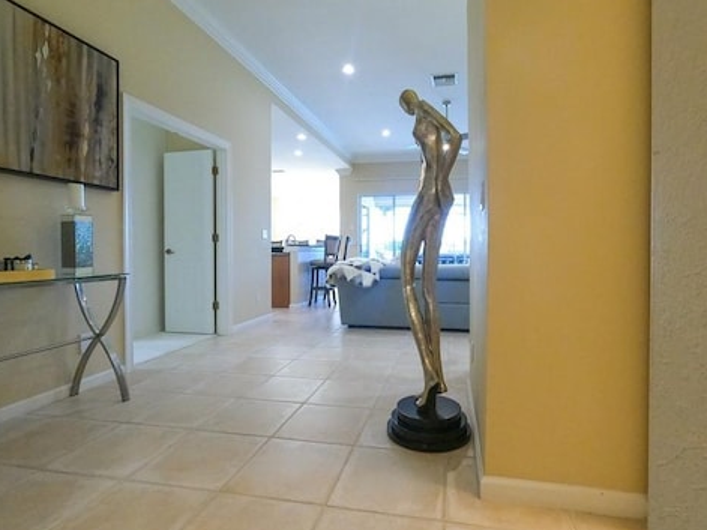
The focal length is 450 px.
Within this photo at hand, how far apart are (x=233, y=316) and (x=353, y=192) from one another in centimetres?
539

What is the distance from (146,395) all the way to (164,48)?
8.26 feet

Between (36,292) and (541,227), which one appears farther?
(36,292)

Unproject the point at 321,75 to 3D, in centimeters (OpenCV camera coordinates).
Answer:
(-36, -207, 508)

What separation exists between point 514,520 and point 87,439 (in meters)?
1.75

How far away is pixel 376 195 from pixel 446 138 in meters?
7.54

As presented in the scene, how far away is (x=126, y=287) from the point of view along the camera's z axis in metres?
2.87

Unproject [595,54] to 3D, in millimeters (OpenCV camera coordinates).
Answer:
(726, -632, 1454)

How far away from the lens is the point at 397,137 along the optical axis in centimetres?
781

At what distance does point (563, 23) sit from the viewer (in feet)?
4.84

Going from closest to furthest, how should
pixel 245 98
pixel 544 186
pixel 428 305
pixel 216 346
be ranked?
pixel 544 186 → pixel 428 305 → pixel 216 346 → pixel 245 98

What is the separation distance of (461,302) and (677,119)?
4325mm

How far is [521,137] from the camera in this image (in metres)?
1.49

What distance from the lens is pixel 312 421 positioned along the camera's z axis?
220 centimetres

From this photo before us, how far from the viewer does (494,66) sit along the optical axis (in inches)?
60.1

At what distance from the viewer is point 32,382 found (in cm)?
230

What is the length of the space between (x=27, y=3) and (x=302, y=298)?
18.7 feet

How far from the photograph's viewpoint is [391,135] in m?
7.69

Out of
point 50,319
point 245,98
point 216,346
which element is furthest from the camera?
point 245,98

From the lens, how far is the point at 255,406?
2406mm

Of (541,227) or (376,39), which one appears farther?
(376,39)

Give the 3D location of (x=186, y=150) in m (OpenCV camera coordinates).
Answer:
(-1.75, -1.18, 4.70)

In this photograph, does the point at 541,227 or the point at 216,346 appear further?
the point at 216,346
